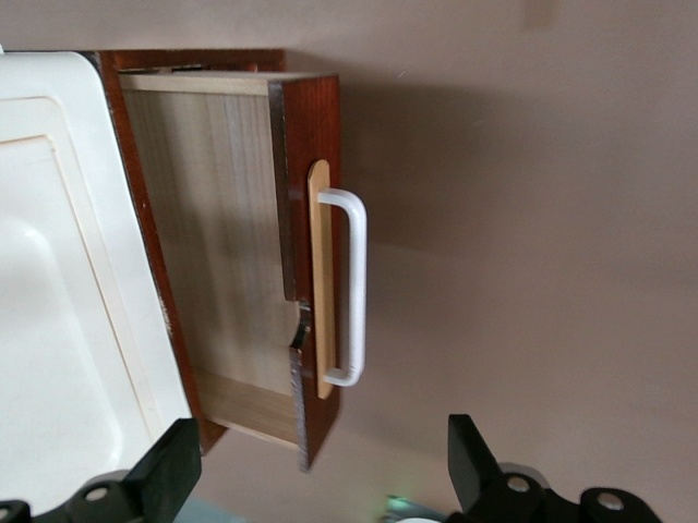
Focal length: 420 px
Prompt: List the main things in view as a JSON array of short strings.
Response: ["open wooden drawer", "white handle", "white panel with a raised rim", "beige surface", "black gripper fingers"]

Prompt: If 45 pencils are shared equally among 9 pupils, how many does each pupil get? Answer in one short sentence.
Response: Each pupil gets 5 pencils.

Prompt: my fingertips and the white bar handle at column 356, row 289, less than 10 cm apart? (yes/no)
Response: No

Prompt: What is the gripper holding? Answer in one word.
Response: Nothing

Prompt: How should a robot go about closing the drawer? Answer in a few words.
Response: Push its front gently and straight in.

